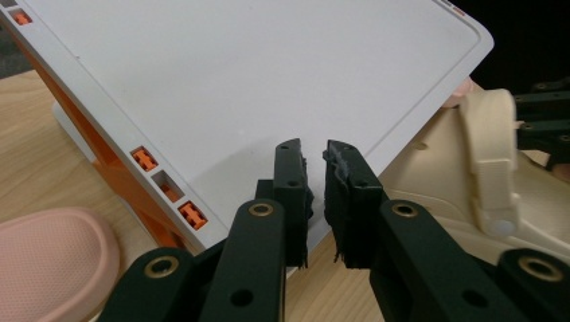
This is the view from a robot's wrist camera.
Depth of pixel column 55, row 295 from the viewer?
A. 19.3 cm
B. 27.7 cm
A

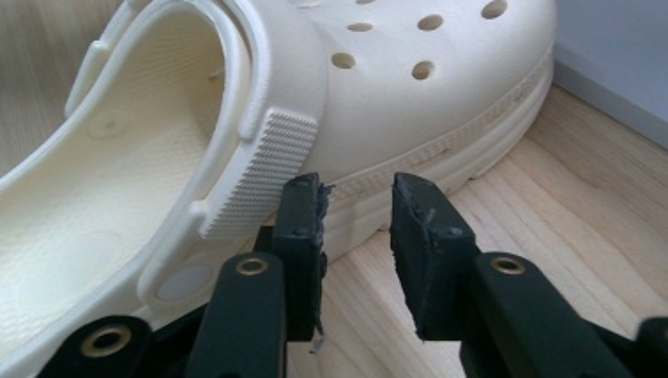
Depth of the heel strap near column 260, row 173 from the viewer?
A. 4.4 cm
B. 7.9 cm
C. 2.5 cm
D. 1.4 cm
B

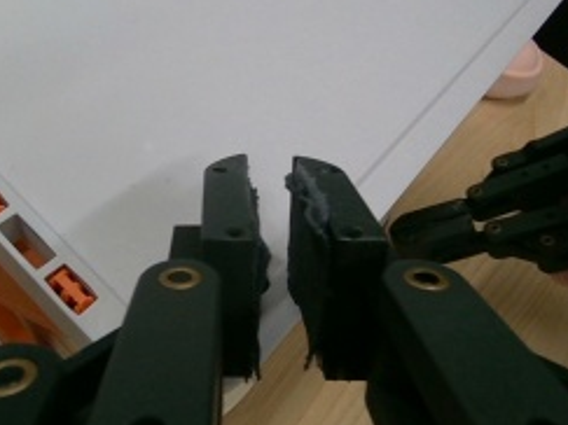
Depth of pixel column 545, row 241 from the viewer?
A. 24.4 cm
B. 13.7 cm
A

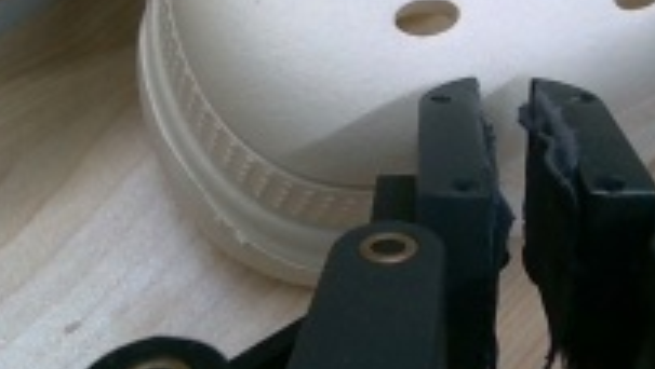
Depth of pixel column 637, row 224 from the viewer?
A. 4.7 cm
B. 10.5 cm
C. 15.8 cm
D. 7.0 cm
D

